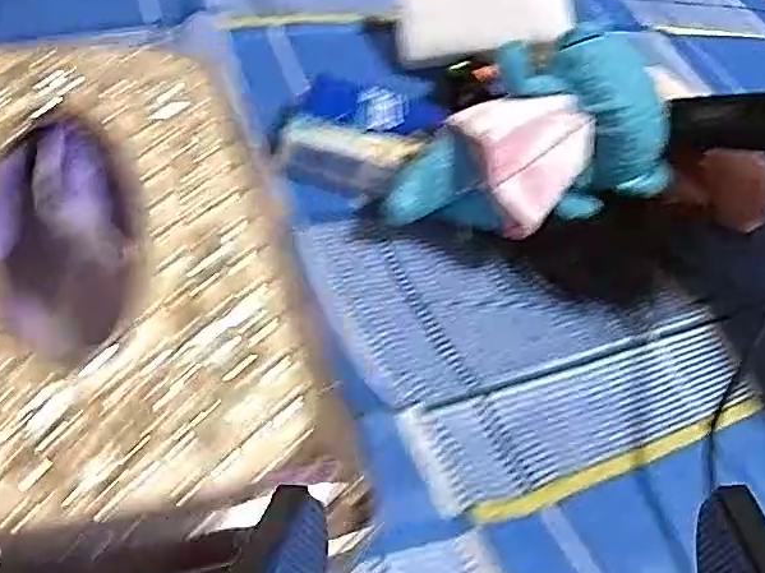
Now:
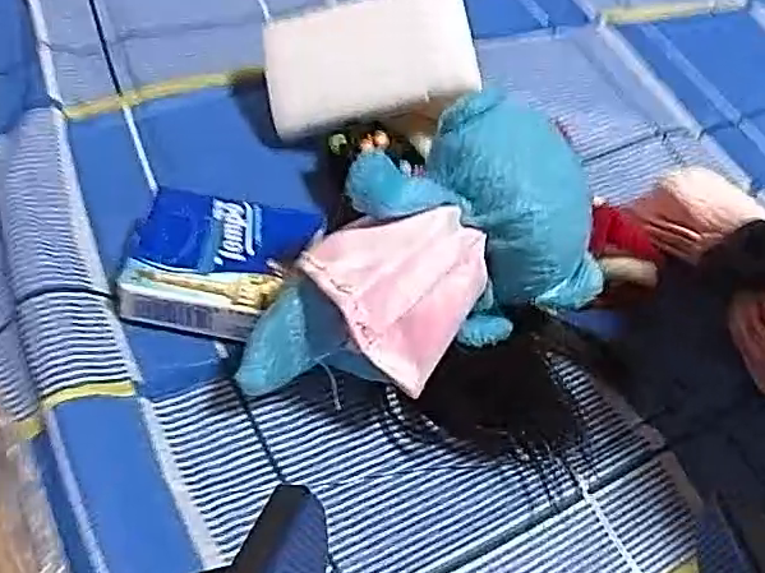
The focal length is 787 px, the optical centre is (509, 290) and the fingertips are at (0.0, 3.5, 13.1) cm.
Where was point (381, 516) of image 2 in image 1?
[493, 329]
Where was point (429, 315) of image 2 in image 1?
[548, 170]
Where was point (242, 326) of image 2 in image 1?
[383, 178]
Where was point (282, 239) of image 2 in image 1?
[423, 117]
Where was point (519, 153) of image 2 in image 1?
[622, 64]
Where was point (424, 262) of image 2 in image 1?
[547, 129]
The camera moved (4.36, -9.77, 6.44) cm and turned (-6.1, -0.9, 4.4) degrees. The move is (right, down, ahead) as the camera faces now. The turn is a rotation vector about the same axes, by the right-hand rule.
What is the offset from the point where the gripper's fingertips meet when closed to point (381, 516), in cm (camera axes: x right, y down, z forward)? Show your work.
Same point in image 1: (493, 329)
Lens distortion: small
Without the rotation = (493, 329) rotated by (6.1, 0.9, -4.4) degrees = (505, 246)
Shift in y = 246 - 516 = -270 px
Pixels from centre = 246 - 290 = -44 px
Depth = (focal length * move down - pixels from centre * move ahead) / shift = (787 * (-9.77) - (-44) * 6.44) / (-270) = (-7688.99 - (-283.36)) / (-270) = -7405.63 / (-270) = 27.4 cm
Right of the camera ~ -4.6 cm
Down from the camera ~ 8.2 cm
Offset = (right, down, depth) - fingertips = (-4.6, 8.2, 27.4) - (0.0, 3.5, 13.1) = (-4.6, 4.7, 14.3) cm
Would closing now pinch that exact spot? no
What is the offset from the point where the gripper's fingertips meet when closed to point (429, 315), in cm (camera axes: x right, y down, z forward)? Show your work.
Same point in image 1: (548, 170)
Lens distortion: small
Without the rotation = (548, 170) rotated by (6.1, 0.9, -4.4) degrees = (549, 79)
Shift in y = 79 - 315 = -236 px
Pixels from centre = 79 - 290 = -211 px
Depth = (focal length * move down - pixels from centre * move ahead) / shift = (787 * (-9.77) - (-211) * 6.44) / (-236) = (-7688.99 - (-1358.84)) / (-236) = -6330.15 / (-236) = 26.8 cm
Right of the camera = (x - centre x) * depth / focal length = (429 - 509) * 26.8 / 787 = -2.7 cm
Down from the camera = (y - centre y) * depth / focal length = (315 - 290) * 26.8 / 787 = 0.9 cm
Offset = (right, down, depth) - fingertips = (-2.7, 0.9, 26.8) - (0.0, 3.5, 13.1) = (-2.7, -2.6, 13.7) cm
Would closing now pinch that exact spot? no
